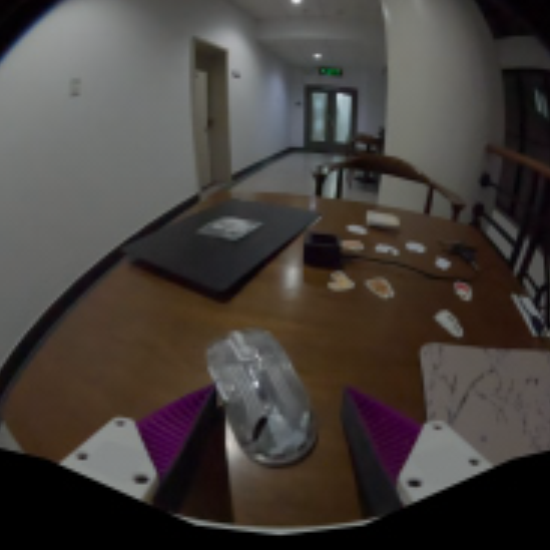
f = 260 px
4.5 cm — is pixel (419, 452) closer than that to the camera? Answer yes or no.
no
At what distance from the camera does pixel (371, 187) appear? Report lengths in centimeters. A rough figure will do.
Depth: 400 cm.
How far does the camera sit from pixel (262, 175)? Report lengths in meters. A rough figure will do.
The camera is 4.26 m from pixel (262, 175).
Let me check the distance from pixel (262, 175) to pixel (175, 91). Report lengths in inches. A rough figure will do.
approx 95 in
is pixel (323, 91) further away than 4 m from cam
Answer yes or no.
yes
